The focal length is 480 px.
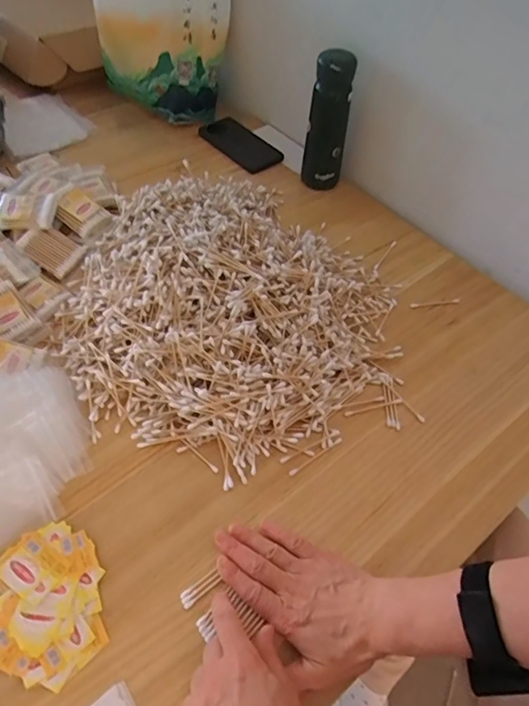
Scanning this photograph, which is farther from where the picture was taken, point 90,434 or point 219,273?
point 219,273

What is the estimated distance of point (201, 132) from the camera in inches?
33.21

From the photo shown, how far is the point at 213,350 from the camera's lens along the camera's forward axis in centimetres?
52.6

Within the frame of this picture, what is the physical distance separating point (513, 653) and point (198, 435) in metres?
0.32

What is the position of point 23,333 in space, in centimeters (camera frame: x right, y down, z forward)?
(-29.0, -2.3, 57.6)

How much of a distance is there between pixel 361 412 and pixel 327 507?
0.386ft

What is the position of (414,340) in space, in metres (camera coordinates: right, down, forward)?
(0.188, -0.016, 0.601)

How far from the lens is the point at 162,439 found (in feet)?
1.67

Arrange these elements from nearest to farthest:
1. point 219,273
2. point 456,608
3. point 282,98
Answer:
point 456,608, point 219,273, point 282,98

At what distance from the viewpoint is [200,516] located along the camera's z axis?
467 millimetres

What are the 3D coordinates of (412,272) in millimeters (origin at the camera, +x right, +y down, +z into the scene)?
(204, -111, 660)

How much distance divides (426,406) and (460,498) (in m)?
0.11

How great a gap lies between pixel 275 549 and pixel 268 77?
0.78 metres

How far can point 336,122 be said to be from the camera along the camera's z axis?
69.3 cm

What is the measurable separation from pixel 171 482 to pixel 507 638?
0.31 meters

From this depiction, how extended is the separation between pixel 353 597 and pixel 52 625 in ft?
0.82

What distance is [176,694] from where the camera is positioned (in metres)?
0.38

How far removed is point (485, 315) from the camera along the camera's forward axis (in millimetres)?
611

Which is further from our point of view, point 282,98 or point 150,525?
point 282,98

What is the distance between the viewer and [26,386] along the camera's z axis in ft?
1.65

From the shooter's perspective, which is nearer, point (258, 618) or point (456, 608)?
point (456, 608)

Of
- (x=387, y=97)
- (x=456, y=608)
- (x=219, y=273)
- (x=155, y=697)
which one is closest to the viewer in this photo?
(x=456, y=608)

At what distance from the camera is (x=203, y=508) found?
47.2cm
